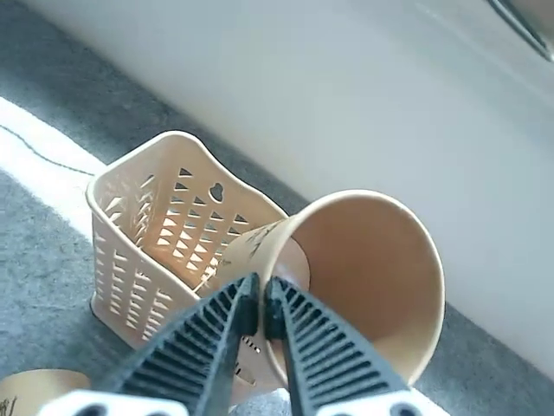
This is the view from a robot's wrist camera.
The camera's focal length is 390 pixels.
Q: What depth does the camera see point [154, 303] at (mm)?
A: approximately 217 mm
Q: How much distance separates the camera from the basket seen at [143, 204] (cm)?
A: approximately 25.5 cm
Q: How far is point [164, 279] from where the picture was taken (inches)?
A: approximately 7.3 in
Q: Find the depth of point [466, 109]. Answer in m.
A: approximately 0.313 m
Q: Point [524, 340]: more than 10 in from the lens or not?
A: yes
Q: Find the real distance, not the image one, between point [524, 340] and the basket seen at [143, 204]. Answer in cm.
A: approximately 43.9 cm
